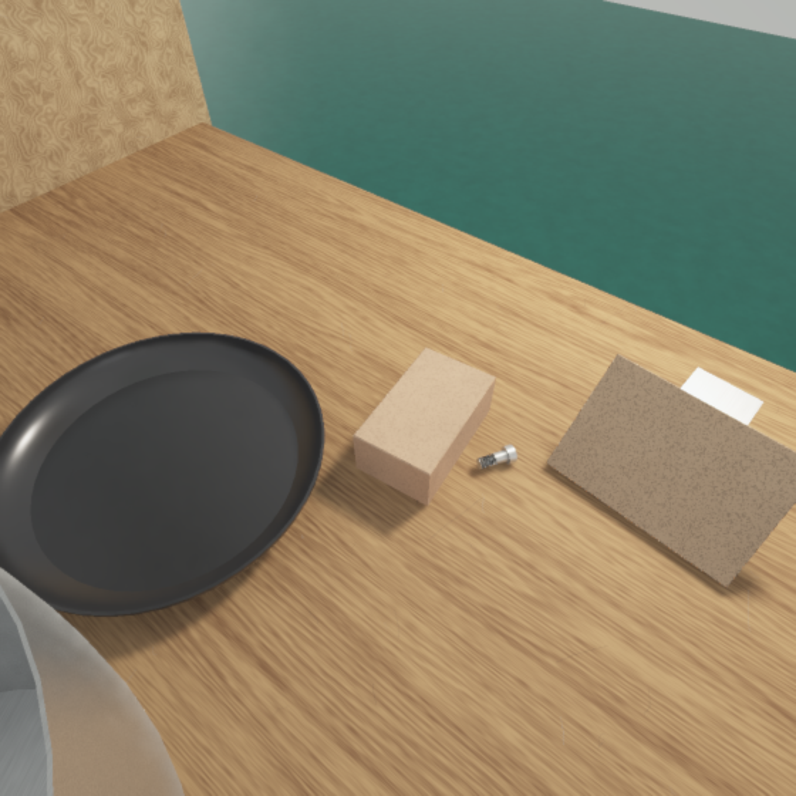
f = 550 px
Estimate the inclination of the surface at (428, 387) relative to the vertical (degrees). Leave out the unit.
90
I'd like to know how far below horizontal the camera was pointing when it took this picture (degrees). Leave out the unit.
50
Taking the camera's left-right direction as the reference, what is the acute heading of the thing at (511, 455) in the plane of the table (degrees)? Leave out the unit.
20
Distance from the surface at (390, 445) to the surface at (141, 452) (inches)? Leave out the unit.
7
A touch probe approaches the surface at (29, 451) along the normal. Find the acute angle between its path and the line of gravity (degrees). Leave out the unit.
37
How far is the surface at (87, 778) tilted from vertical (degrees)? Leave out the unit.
0
